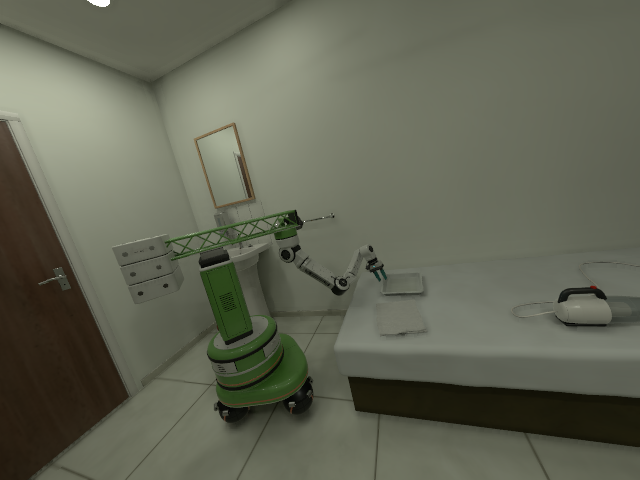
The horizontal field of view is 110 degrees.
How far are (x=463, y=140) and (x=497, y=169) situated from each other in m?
0.30

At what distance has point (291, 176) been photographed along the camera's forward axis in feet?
6.58

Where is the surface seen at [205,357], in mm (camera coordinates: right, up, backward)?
(-1023, -1050, -2004)

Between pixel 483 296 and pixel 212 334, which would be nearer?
pixel 483 296

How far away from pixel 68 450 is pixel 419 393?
2.11 metres

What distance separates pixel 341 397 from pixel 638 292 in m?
1.50

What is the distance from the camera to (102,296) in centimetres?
164.3

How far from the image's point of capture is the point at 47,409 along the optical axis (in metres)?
1.33

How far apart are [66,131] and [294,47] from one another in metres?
1.76

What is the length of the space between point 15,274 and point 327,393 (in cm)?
195.0

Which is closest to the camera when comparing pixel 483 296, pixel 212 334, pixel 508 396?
pixel 508 396

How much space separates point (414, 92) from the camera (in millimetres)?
1571

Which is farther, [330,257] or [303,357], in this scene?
[330,257]

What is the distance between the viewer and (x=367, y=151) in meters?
1.76

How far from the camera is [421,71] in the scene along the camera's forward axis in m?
1.53

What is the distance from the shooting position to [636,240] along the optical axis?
4.605 ft

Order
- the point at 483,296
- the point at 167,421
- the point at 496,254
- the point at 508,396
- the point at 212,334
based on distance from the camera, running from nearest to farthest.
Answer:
1. the point at 508,396
2. the point at 483,296
3. the point at 167,421
4. the point at 496,254
5. the point at 212,334

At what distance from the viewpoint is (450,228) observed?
1.71 m

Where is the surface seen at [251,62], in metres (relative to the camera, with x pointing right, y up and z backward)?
(-0.570, 1.478, -1.868)

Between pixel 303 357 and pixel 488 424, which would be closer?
pixel 488 424

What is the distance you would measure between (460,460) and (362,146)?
1.86 meters

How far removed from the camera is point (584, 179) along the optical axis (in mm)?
1409

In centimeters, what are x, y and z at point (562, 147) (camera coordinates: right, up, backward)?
(151.8, 57.9, -140.4)
